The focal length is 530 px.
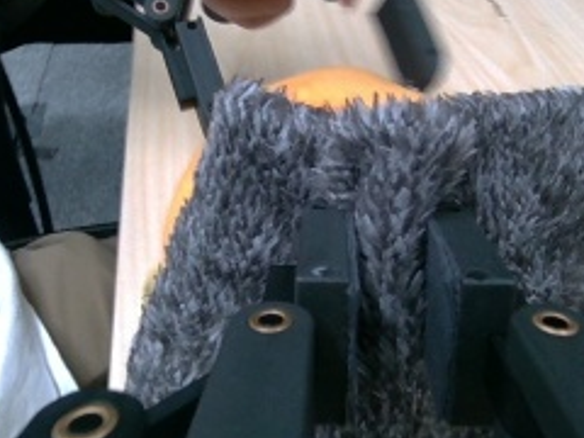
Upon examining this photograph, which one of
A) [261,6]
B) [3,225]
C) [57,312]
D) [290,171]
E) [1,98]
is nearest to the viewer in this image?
[290,171]

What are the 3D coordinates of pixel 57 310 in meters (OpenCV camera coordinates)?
(-0.142, 0.055, 0.333)

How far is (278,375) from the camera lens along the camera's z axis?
61 millimetres

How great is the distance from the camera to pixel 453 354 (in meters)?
0.078

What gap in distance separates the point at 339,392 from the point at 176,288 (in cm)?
4.0

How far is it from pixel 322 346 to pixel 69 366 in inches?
10.91

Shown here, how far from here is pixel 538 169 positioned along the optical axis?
9.6 cm

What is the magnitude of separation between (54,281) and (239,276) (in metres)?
0.287

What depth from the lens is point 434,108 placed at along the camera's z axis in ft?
0.300

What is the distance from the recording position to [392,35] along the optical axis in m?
0.187

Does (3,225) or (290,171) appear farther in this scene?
(3,225)

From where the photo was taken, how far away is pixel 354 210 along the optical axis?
95mm

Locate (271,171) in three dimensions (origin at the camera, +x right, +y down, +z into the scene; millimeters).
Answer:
(-4, -9, 95)

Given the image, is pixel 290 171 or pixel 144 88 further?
pixel 144 88

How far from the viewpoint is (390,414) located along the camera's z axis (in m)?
0.092

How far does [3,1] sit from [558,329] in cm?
38.2

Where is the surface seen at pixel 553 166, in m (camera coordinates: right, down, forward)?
(0.049, -0.010, 0.096)

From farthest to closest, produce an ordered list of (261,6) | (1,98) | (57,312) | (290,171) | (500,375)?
(1,98), (57,312), (261,6), (290,171), (500,375)

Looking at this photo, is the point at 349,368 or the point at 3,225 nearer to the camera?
the point at 349,368

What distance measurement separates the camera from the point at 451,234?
85mm

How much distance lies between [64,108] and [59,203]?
36.0 cm

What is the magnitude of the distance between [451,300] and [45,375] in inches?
10.99

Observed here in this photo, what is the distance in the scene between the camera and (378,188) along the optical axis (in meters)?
0.091
